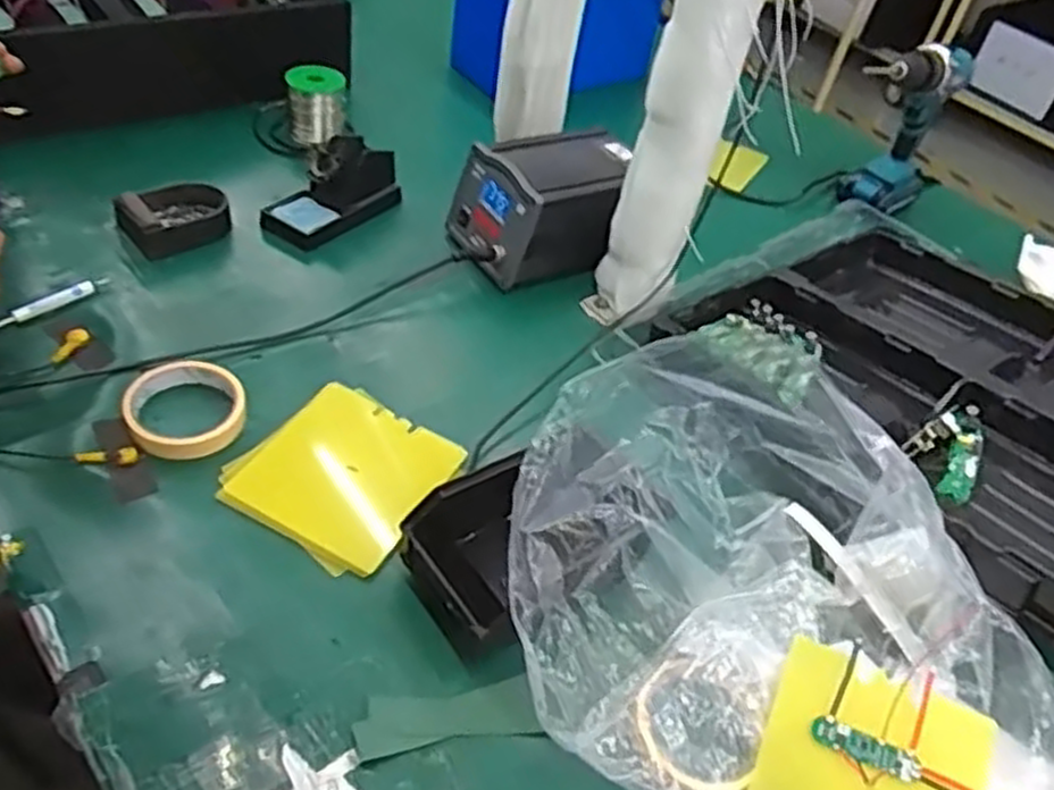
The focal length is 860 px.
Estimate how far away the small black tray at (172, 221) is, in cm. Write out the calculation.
Endpoints: (117, 225), (229, 206)
Real size ≈ 11.4 cm
Size in the image = √((229 - 117)² + (225 - 206)²) = 114 px
Depth = focal length · real size / size in the image = 860 · 11.4 / 114 = 86.0 cm
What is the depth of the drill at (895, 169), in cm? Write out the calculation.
Endpoints: (932, 42), (883, 213)
Real size ≈ 22.3 cm
Size in the image = √((932 - 883)² + (213 - 42)²) = 178 px
Depth = focal length · real size / size in the image = 860 · 22.3 / 178 = 107.7 cm
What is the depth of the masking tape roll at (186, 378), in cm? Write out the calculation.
Endpoints: (120, 409), (246, 409)
Real size ≈ 10.1 cm
Size in the image = 246 - 120 = 126 px
Depth = focal length · real size / size in the image = 860 · 10.1 / 126 = 68.9 cm
